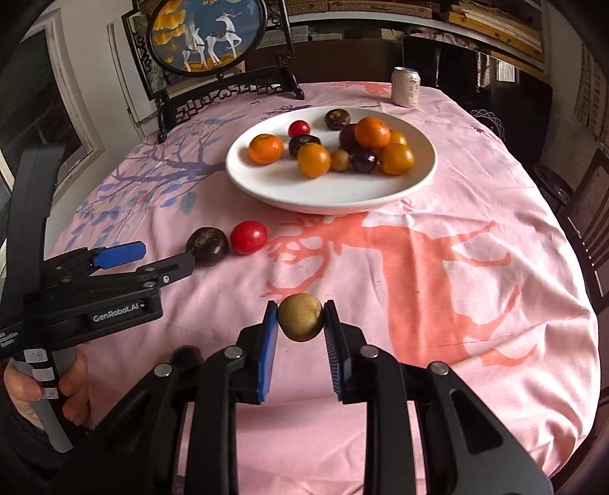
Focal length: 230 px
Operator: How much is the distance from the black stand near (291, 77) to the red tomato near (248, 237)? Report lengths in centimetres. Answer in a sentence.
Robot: As the crow flies, the black stand near (291, 77) to the red tomato near (248, 237) is 51.3 cm.
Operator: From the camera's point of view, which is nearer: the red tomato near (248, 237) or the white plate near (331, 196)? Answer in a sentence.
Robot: When the red tomato near (248, 237) and the white plate near (331, 196) are compared by distance to the camera, the closer is the red tomato.
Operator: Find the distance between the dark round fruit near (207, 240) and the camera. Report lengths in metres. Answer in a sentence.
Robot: Looking through the camera, the dark round fruit near (207, 240) is about 0.197 m away.
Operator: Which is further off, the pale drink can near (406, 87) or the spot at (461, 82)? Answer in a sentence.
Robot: Comparing the pale drink can near (406, 87) with the spot at (461, 82), the object at greater depth is the spot at (461, 82).
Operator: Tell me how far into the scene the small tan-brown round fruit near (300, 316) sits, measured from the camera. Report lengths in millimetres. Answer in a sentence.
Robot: The z-distance from the camera to the small tan-brown round fruit near (300, 316) is 103 mm.
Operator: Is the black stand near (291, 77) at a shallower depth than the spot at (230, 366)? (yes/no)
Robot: no
